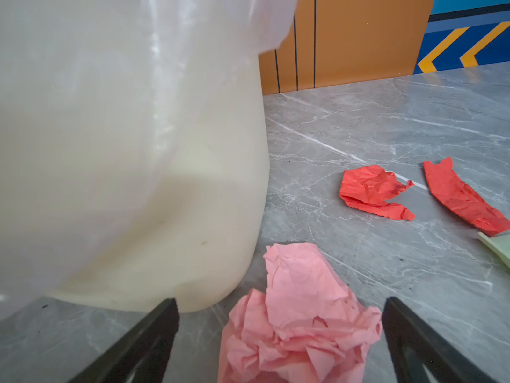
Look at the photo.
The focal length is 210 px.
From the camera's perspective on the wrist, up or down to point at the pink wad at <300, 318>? Down, as the camera sees it.
